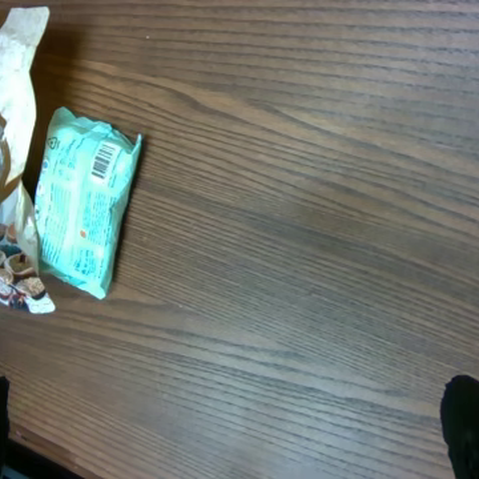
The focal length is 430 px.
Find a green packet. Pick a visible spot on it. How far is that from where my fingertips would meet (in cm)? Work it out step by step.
Where the fingertips would meet: at (234, 395), depth ≈ 9.5 cm
Green packet: at (89, 153), depth ≈ 30.7 cm
Forward = object depth - fingertip depth = 30.7 - 9.5 = 21.2 cm
Right of the fingertips ≈ -10.4 cm
Down from the fingertips ≈ -9.5 cm
Straight-line distance = √(forward² + right² + down²) = √(21.2² + (-10.4)² + (-9.5)²) = 25.5 cm
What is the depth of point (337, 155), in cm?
27.8
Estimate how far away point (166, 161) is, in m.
0.317
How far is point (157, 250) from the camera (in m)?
0.335
